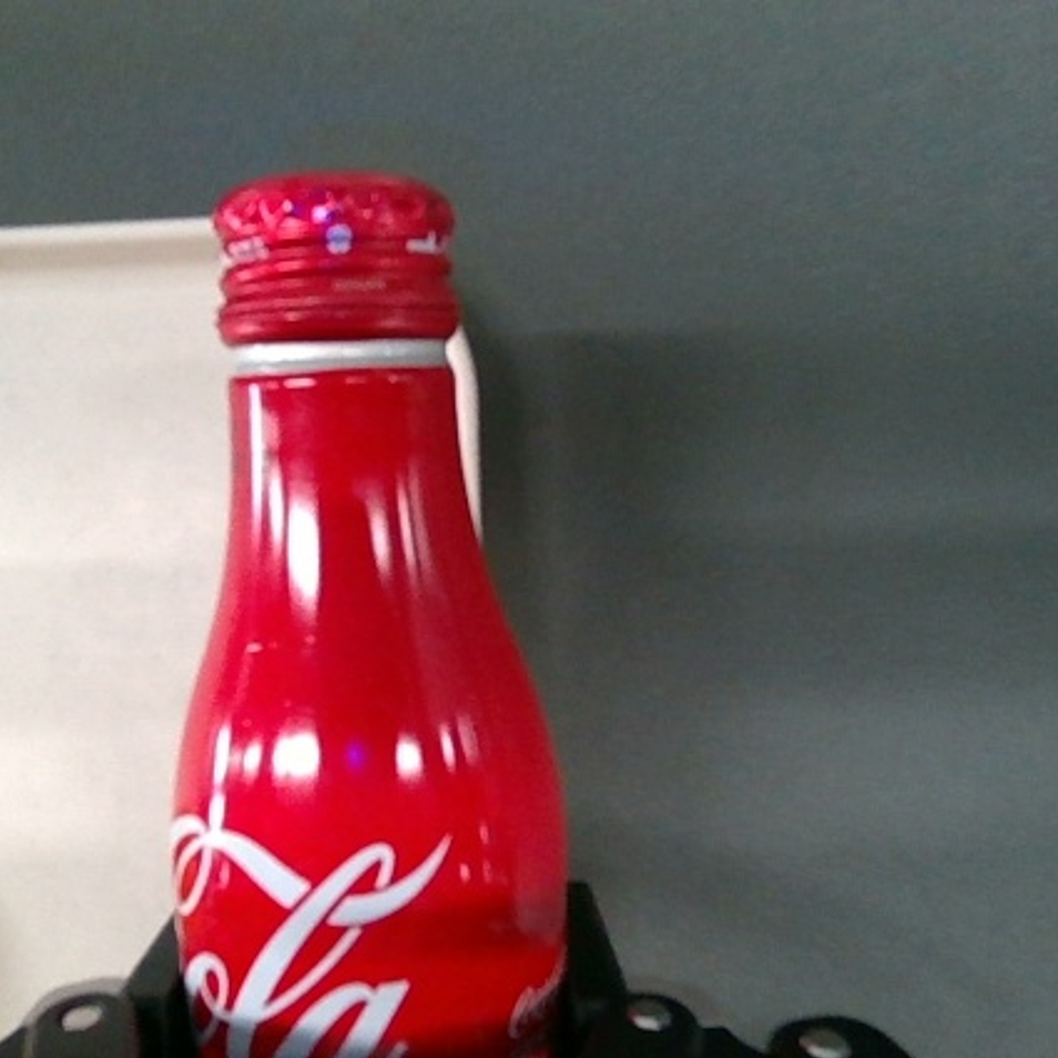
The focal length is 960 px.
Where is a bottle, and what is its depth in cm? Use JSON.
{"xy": [369, 832], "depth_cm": 10.0}
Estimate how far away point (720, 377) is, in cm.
18.5
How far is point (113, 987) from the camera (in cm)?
11.5
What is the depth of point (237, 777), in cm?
10.4
